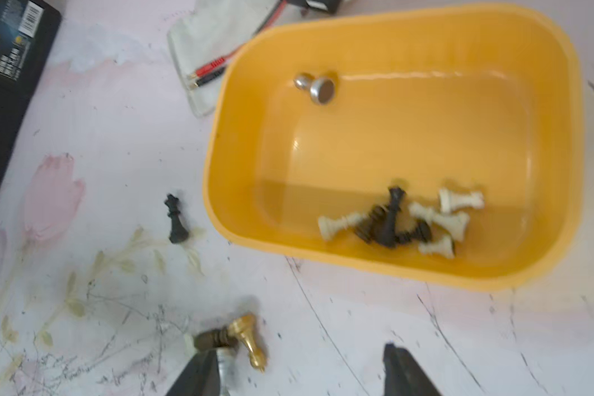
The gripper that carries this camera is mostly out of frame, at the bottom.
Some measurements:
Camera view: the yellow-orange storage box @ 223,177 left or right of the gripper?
left
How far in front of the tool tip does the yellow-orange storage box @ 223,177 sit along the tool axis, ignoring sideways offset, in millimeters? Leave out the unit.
206
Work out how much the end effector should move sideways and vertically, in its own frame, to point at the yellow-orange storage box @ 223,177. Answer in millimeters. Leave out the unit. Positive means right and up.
(-61, -64)
